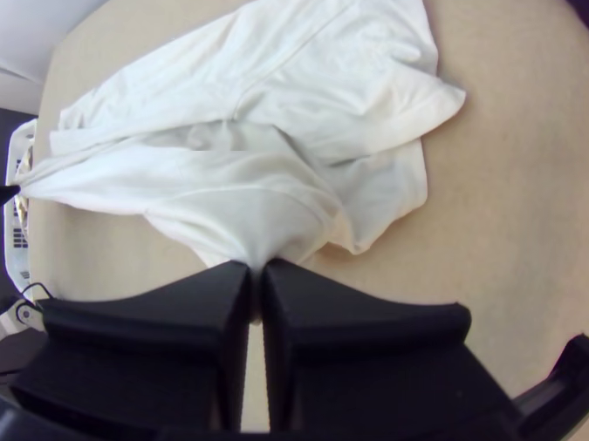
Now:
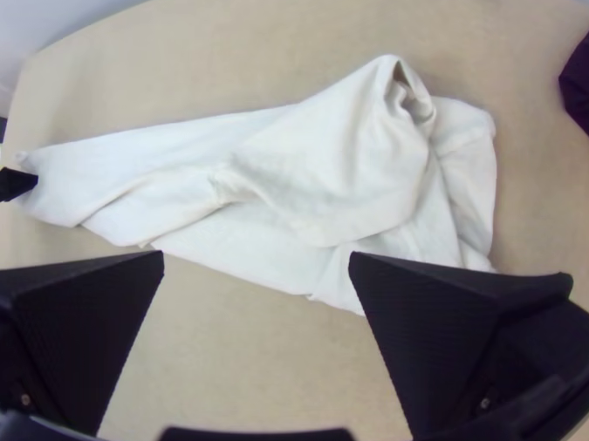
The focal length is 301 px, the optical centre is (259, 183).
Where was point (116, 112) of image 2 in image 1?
[131, 49]
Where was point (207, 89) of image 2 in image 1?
[196, 10]
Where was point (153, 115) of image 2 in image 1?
[158, 40]
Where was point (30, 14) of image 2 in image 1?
out of view
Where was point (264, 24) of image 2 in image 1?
out of view
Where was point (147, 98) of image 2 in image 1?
[154, 31]
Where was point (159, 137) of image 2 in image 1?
[162, 52]
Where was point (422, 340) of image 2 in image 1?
on the gripper
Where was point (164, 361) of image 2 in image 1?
[161, 244]
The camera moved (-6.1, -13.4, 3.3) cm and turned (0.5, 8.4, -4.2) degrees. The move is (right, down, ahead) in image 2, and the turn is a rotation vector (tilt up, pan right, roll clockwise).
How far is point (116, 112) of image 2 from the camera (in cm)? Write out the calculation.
In image 1: (131, 49)
Lens distortion: too large to triangulate
Depth by eye ≈ 34.3 cm
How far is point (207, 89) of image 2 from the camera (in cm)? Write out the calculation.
In image 1: (196, 10)
Lens distortion: too large to triangulate
Depth by eye ≈ 29.3 cm
